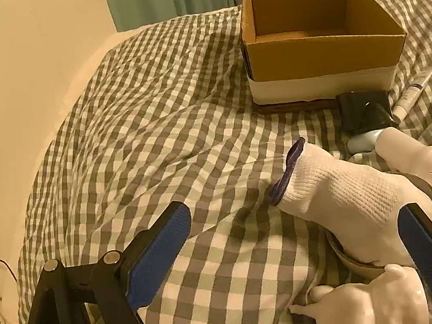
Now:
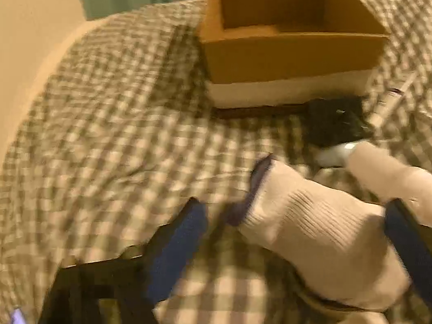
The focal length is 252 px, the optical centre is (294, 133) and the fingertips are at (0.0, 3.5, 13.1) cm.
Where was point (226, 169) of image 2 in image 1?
[269, 155]
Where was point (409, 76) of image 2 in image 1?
[428, 72]
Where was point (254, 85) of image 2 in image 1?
[291, 83]
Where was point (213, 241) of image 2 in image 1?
[264, 209]
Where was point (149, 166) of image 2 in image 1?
[202, 150]
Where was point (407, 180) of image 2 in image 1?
[426, 156]
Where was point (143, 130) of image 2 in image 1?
[193, 121]
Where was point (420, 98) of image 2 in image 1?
out of view
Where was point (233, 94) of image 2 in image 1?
[272, 91]
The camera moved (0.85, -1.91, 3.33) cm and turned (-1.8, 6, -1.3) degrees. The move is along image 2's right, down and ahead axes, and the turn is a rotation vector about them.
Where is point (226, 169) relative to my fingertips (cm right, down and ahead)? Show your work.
Match in image 1: (269, 155)
Lens distortion: small
With the camera's turn undone = (269, 155) rotated by (1.8, -6, 1.3) degrees = (242, 146)
Parallax in y = 146 - 169 = -23 px
Pixels from centre = 146 - 133 = 13 px
Depth = (focal length * move down - pixels from centre * move ahead) / parallax = (252 * (-1.91) - 13 * 3.33) / (-23) = (-481.32 - 43.29) / (-23) = -524.61 / (-23) = 22.8 cm
Right of the camera: about -6.3 cm
Down from the camera: about 3.4 cm
From the fingertips = (right, down, depth) - fingertips = (-6.3, 3.4, 22.8) - (0.0, 3.5, 13.1) = (-6.3, -0.1, 9.7) cm
Between the fingers? no
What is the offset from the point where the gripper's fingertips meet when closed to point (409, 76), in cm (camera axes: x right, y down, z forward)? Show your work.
Match in image 1: (428, 72)
Lens distortion: too large to triangulate
Depth by eye: about 31.5 cm
Right of the camera: about 15.9 cm
Down from the camera: about -7.8 cm
From the fingertips = (right, down, depth) - fingertips = (15.9, -7.8, 31.5) - (0.0, 3.5, 13.1) = (15.9, -11.3, 18.4) cm
Between the fingers? no
